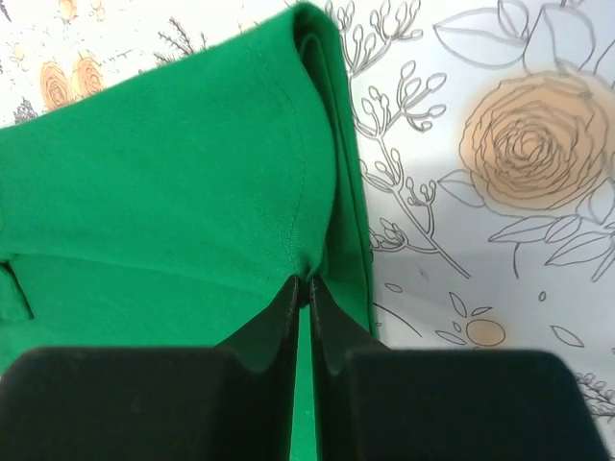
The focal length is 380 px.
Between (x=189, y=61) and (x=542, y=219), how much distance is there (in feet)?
0.481

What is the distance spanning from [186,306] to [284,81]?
15.2cm

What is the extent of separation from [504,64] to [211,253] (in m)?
0.150

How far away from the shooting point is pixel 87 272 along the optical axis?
29.0cm

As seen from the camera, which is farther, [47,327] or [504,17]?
[47,327]

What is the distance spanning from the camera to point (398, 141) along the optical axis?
0.128 metres

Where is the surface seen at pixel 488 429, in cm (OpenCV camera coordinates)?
(1.4, 1.6, 3.0)

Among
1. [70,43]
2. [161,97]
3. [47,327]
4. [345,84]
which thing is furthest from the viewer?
[47,327]

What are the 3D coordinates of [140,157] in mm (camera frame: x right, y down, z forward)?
(-88, -41, 198)

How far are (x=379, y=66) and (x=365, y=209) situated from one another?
0.163 ft

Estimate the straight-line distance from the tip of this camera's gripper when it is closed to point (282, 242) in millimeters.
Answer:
24

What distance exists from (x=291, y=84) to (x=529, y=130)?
80mm

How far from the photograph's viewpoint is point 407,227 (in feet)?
0.445

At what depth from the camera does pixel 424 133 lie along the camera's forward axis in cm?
12.2

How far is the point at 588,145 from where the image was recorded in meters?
0.100

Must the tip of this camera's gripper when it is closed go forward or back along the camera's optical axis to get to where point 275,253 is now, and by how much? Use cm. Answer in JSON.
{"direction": "forward", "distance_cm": 2.0}

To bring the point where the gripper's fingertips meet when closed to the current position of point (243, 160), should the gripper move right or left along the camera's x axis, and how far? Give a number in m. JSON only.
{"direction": "left", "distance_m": 0.027}

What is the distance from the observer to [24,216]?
289 millimetres

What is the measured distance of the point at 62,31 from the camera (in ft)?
0.685

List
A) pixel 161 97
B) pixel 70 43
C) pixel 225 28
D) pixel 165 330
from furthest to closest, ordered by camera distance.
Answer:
pixel 165 330, pixel 70 43, pixel 161 97, pixel 225 28

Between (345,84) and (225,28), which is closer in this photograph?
(345,84)

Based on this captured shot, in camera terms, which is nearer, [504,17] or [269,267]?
[504,17]

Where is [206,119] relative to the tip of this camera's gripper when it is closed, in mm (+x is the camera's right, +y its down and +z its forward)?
(-43, -70, 17)

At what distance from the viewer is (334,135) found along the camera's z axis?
138mm

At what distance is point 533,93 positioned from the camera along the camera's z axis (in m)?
0.103

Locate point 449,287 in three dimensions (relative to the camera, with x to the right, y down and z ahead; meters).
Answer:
(0.051, 0.019, 0.135)

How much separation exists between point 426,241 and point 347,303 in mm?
46
